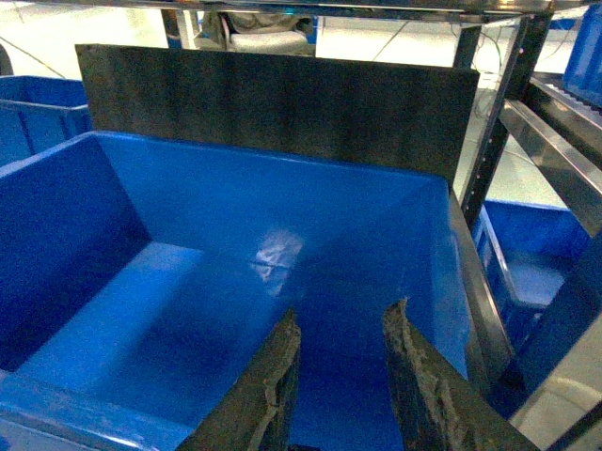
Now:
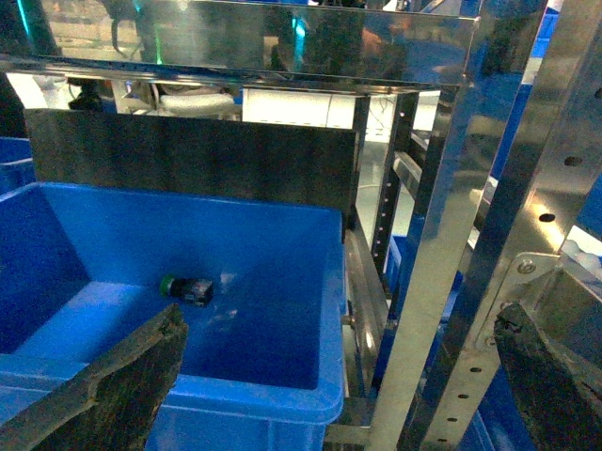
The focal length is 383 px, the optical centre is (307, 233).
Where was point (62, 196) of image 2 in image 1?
[119, 148]
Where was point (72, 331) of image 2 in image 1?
[131, 298]
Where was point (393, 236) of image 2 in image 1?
[486, 200]
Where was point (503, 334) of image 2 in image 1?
on the gripper
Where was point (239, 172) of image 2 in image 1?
[318, 124]
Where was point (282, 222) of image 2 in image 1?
[368, 189]
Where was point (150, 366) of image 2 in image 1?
on the gripper
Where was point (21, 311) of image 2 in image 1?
[82, 271]
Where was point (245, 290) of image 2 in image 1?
[316, 265]
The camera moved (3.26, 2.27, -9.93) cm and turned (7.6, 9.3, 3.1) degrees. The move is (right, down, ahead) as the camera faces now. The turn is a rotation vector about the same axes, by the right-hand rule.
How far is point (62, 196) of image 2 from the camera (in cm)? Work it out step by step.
Match in image 1: (119, 148)
Lens distortion: small
Without the rotation = (119, 148) rotated by (-7.6, -9.3, -3.1) degrees = (36, 207)
Parallax in x = 36 - 62 = -26 px
Pixels from centre = 36 - 307 = -271 px
Depth = (focal length × move right - pixels from centre × move ahead) / parallax = (383 × 3.26 - (-271) × (-9.93)) / (-26) = (1248.58 - 2691.03) / (-26) = -1442.45 / (-26) = 55.5 cm
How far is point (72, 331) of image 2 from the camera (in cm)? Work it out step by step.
Match in image 1: (131, 298)
Lens distortion: small
Without the rotation = (131, 298) rotated by (-7.6, -9.3, -3.1) degrees = (46, 374)
Parallax in y = 374 - 331 = 43 px
Pixels from centre = 374 - 233 = 141 px
Depth = (focal length × move down - pixels from centre × move ahead) / parallax = (383 × 2.27 - 141 × (-9.93)) / 43 = (869.41 - (-1400.13)) / 43 = 2269.54 / 43 = 52.8 cm
